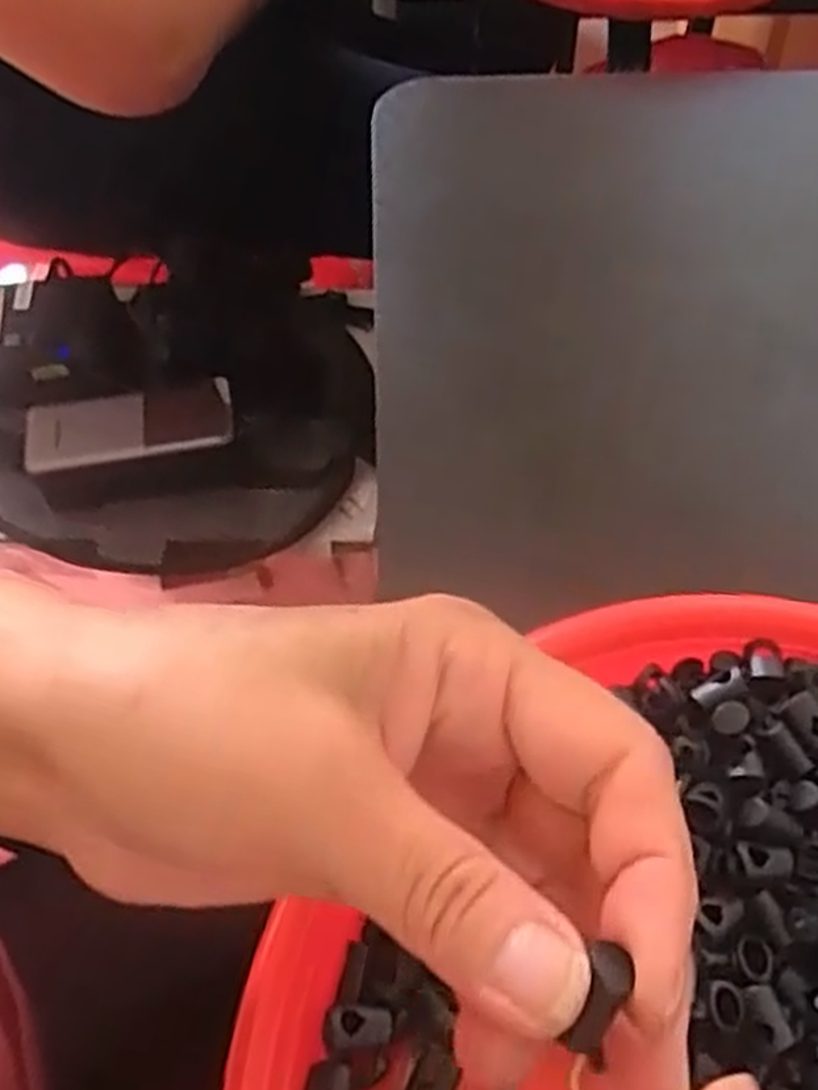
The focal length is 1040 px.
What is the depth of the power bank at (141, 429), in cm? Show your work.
Opposite edges: (23, 445), (233, 414)
True size ~ 13.7 cm
Apparent size = sqrt((233 - 23)**2 + (445 - 414)**2) = 212 px
Depth = focal length * true size / apparent size = 1040 * 13.7 / 212 = 67.2 cm
